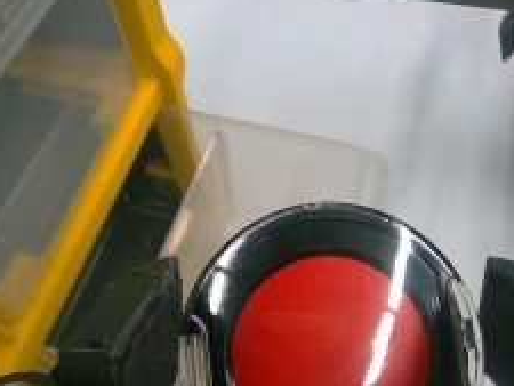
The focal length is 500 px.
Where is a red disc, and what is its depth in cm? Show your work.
Location: (330, 352)
Edge pixels: (234, 356), (428, 356)
Size in pixels = 428 − 234 = 194 px
Physical size ≈ 3.4 cm
Distance from the camera = focal length × physical size ÷ size in pixels = 500 × 3.4 ÷ 194 = 8.8 cm
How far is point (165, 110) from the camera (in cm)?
22.6
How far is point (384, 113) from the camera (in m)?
0.361
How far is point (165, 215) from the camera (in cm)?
29.7
